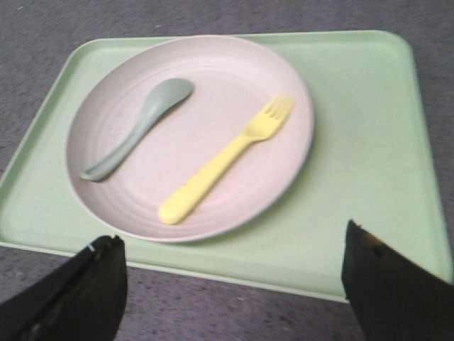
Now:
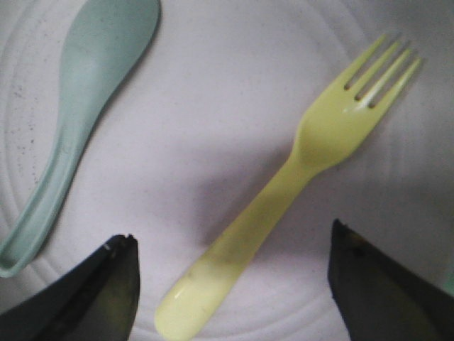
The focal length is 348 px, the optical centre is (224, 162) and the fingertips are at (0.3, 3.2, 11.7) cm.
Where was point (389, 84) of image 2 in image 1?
[282, 110]
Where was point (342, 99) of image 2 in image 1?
[263, 116]
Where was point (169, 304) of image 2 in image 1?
[169, 200]
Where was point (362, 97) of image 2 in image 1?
[272, 116]
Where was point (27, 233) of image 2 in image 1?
[102, 166]
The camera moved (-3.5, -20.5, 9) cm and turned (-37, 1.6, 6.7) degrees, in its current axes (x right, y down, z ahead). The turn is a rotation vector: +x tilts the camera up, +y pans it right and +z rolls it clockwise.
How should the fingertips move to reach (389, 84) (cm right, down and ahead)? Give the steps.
In image 1: (282, 110)
Lens distortion: small
Without the rotation = (282, 110) rotated by (37, -1.6, -6.7) degrees = (267, -201)
Disparity in y = -201 − 84 = -285 px
Pixels from centre = -201 − 162 = -363 px
Depth = (focal length × move down − pixels from centre × move ahead) / disparity = (348 × (-20.5) − (-363) × 9) / (-285) = (-7134 − (-3267)) / (-285) = -3867 / (-285) = 13.6 cm
Right of the camera = (x − centre x) × depth / focal length = (389 − 224) × 13.6 / 348 = 6.4 cm
Down from the camera = (y − centre y) × depth / focal length = (84 − 162) × 13.6 / 348 = -3.0 cm
Offset = (right, down, depth) − fingertips = (6.4, -3.0, 13.6) − (0.3, 3.2, 11.7) = (6.1, -6.2, 1.9) cm
Between the fingers? no
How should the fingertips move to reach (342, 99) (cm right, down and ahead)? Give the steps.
In image 1: (263, 116)
Lens distortion: small
Without the rotation = (263, 116) rotated by (37, -1.6, -6.7) degrees = (241, -185)
Disparity in y = -185 − 99 = -284 px
Pixels from centre = -185 − 162 = -347 px
Depth = (focal length × move down − pixels from centre × move ahead) / disparity = (348 × (-20.5) − (-347) × 9) / (-284) = (-7134 − (-3123)) / (-284) = -4011 / (-284) = 14.1 cm
Right of the camera = (x − centre x) × depth / focal length = (342 − 224) × 14.1 / 348 = 4.8 cm
Down from the camera = (y − centre y) × depth / focal length = (99 − 162) × 14.1 / 348 = -2.6 cm
Offset = (right, down, depth) − fingertips = (4.8, -2.6, 14.1) − (0.3, 3.2, 11.7) = (4.5, -5.8, 2.4) cm
Between the fingers? no
